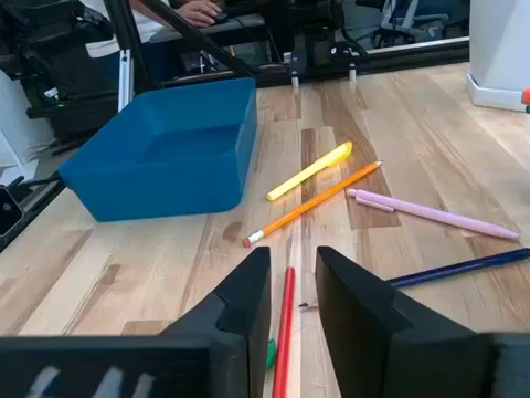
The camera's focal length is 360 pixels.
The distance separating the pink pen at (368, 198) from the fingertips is 257 millimeters.
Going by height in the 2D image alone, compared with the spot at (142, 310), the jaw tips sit higher.
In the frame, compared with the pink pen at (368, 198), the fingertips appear lower.
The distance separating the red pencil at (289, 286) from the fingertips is 174 millimeters.
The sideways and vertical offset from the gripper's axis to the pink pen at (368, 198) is 92 millimeters right and 66 millimeters down.
